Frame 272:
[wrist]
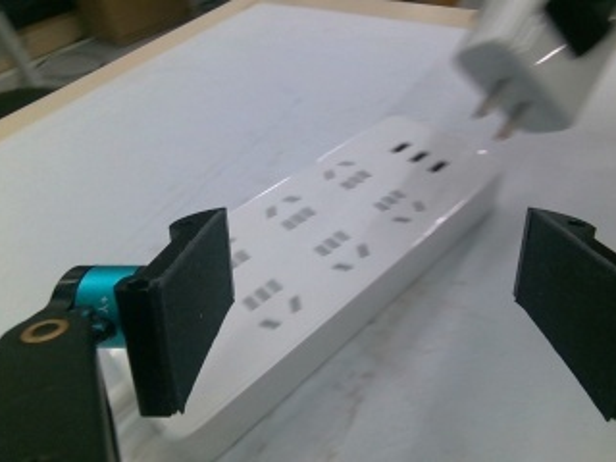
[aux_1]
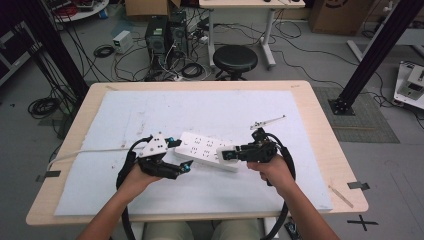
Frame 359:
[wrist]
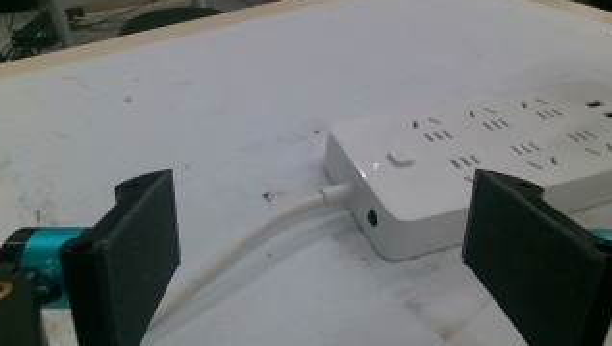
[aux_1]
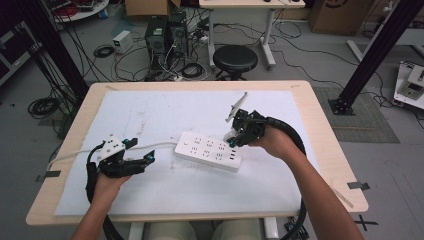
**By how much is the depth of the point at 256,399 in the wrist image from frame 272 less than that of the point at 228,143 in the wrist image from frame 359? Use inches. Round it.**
5 in.

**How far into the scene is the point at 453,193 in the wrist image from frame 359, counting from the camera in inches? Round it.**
Approx. 8 in.

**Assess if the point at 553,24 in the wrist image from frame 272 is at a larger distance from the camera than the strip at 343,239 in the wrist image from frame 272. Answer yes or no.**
No.

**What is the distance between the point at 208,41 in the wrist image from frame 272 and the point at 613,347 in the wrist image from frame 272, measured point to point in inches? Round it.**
Approx. 20 in.

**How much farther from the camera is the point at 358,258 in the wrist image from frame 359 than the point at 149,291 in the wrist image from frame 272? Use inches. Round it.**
5 in.

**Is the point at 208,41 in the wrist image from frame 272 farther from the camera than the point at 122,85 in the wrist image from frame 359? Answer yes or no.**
Yes.

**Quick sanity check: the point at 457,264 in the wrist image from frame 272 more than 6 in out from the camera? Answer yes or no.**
Yes.

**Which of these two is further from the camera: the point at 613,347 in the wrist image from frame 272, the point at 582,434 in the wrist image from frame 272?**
The point at 582,434 in the wrist image from frame 272.

